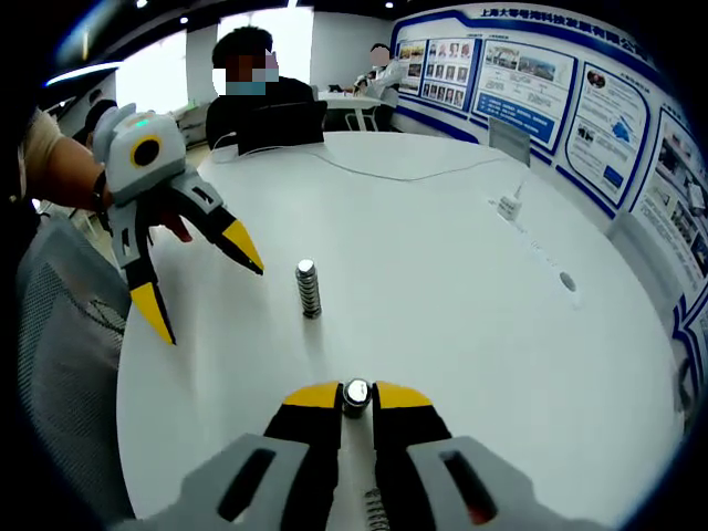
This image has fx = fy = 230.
camera depth of pixel (235, 419) (inches)	5.0
nearer of pixel (279, 230) and pixel (549, 198)	pixel (279, 230)
pixel (396, 245) z distance from camera (inches)	10.7
depth margin pixel (414, 129) over pixel (512, 329) (inches)	113.6
range to pixel (433, 256) (inches)	10.4
real distance pixel (396, 245) to pixel (433, 256) (inches)	1.8
dist pixel (235, 419) to pixel (512, 329) (inches)	10.4
